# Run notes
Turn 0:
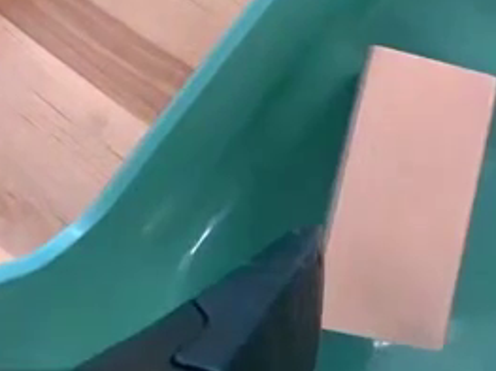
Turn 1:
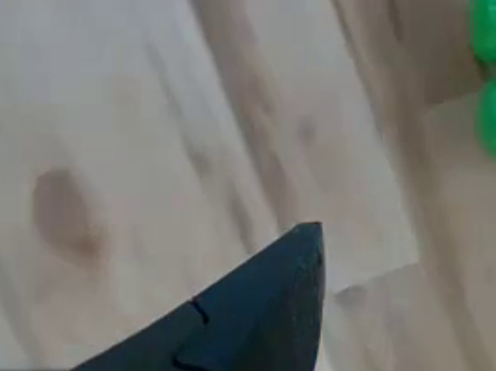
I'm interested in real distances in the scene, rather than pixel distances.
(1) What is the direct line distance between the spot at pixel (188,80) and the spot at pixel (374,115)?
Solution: 64 millimetres
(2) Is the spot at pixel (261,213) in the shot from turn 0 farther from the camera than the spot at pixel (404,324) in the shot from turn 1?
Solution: No
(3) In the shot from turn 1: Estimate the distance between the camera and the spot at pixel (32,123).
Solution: 223 millimetres
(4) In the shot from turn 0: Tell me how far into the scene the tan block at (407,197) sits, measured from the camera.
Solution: 127 millimetres
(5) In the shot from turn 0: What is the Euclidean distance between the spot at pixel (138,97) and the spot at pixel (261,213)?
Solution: 43 millimetres
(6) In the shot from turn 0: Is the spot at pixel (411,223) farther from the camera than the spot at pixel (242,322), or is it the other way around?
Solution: The spot at pixel (411,223)
